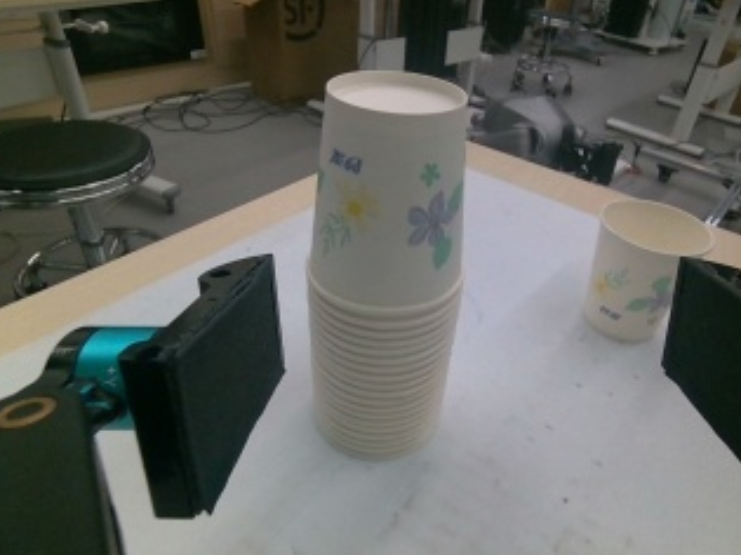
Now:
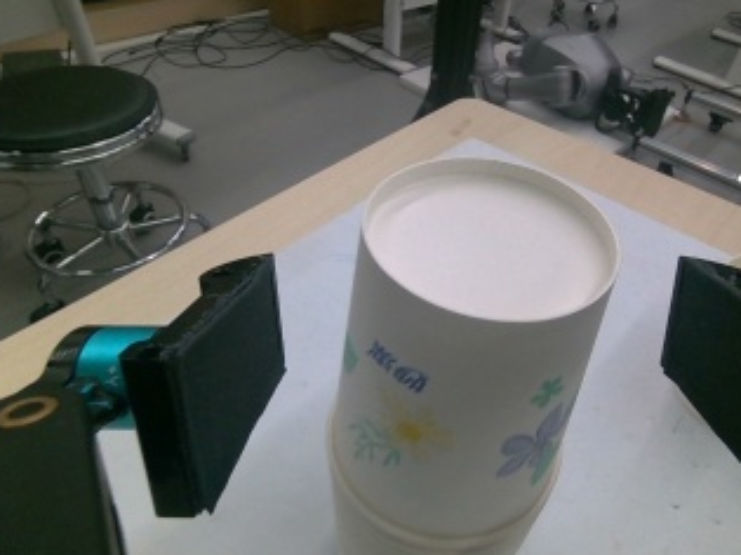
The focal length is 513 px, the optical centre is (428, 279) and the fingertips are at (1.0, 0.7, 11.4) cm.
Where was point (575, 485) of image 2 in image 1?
[500, 372]
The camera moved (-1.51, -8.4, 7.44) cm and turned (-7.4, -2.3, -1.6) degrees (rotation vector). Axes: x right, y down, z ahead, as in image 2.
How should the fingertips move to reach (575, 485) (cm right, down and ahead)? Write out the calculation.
Same point in image 1: (500, 372)
Lens distortion: small
Corrected for the turn = (500, 372) rotated by (7.4, 2.3, 1.6) degrees = (518, 307)
Disparity in y = 307 - 485 = -178 px
Pixels from centre = 307 - 279 = 28 px
Depth = (focal length * move down - pixels from centre * move ahead) / disparity = (513 * (-8.4) - 28 * 7.44) / (-178) = (-4309.2 - 208.32) / (-178) = -4517.52 / (-178) = 25.4 cm
Right of the camera = (x - centre x) * depth / focal length = (575 - 428) * 25.4 / 513 = 7.3 cm
Down from the camera = (y - centre y) * depth / focal length = (485 - 279) * 25.4 / 513 = 10.2 cm
From the fingertips = (right, down, depth) - fingertips = (7.3, 10.2, 25.4) - (1.0, 0.7, 11.4) = (6.3, 9.5, 14.0) cm
Between the fingers? no
